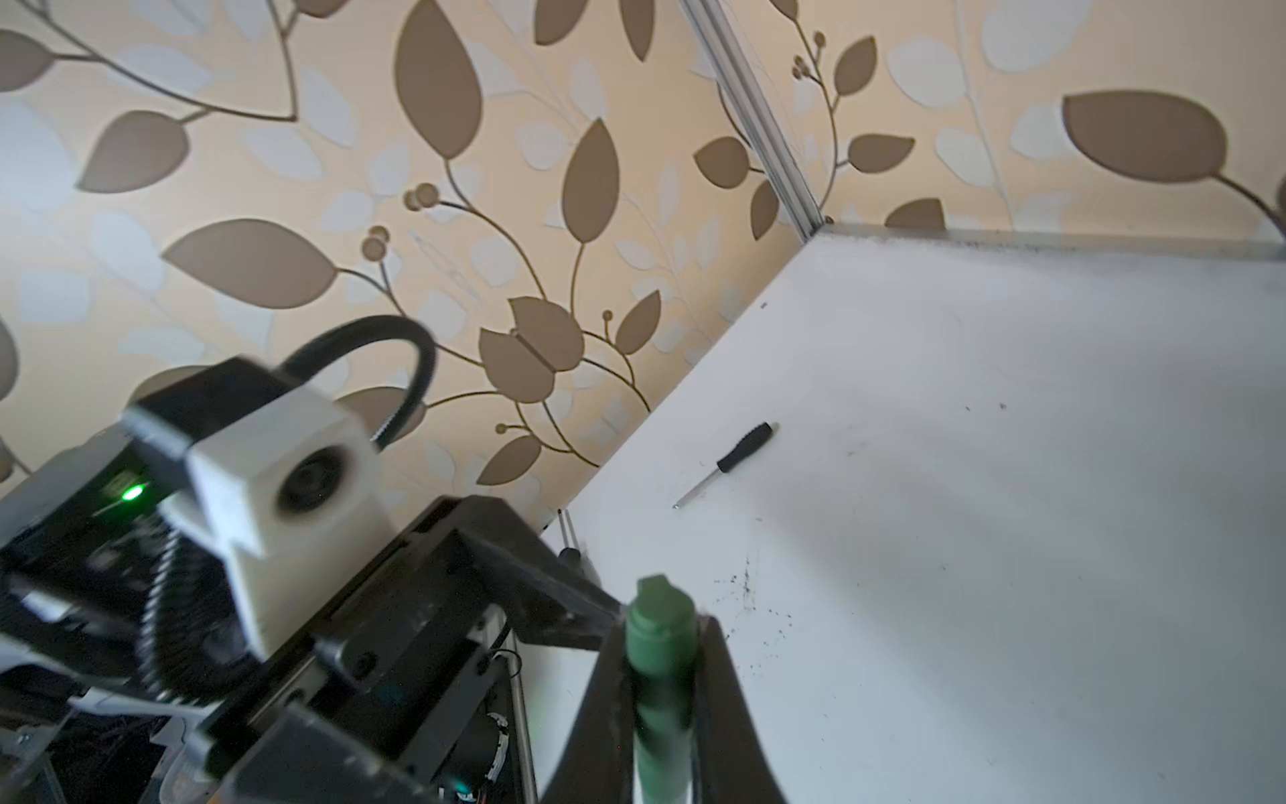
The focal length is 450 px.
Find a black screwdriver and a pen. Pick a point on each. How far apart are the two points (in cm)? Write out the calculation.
Black screwdriver: at (726, 461), depth ≈ 52.3 cm
Pen: at (656, 640), depth ≈ 7.5 cm
Offset in the image plane ≈ 8.8 cm
Depth offset = 52.3 - 7.5 = 44.8 cm
Distance = √(offset in the image plane² + depth offset²) = √(8.8² + 44.8²) = 45.7 cm
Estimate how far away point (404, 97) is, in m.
0.528
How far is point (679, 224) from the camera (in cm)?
70.9
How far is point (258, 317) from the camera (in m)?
0.538
